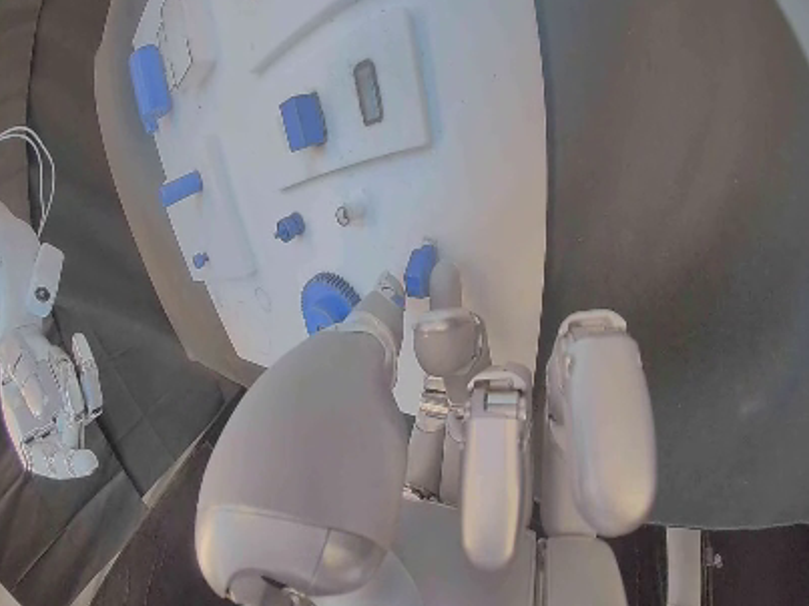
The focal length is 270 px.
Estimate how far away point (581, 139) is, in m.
0.088
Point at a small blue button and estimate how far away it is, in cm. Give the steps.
Location: (302, 117)
Edge pixels: (297, 95), (310, 146)
Apparent size = √((310 - 297)² + (146 - 95)²) = 53 px
Actual size ≈ 2.3 cm
Depth = focal length × actual size / apparent size = 270 × 2.3 / 53 = 11.7 cm
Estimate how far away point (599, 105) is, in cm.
7.7
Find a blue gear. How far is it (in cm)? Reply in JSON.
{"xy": [326, 299], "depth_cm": 18.7}
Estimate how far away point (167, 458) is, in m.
1.059
